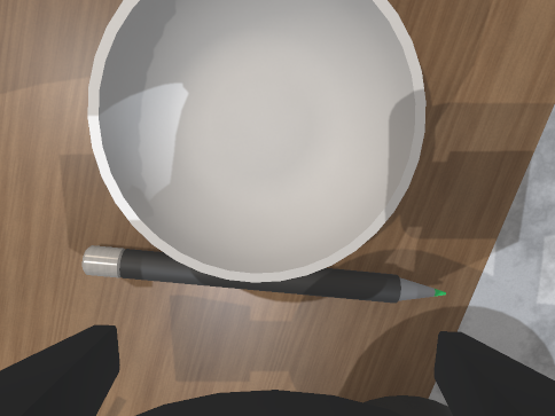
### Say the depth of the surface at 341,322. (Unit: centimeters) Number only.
15.8

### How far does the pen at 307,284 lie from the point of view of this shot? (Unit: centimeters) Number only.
14.3

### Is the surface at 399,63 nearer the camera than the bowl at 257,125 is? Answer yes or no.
yes

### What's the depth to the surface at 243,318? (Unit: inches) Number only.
6.2

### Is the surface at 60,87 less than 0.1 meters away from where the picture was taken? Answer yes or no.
no

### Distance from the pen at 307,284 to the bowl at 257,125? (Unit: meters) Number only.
0.061

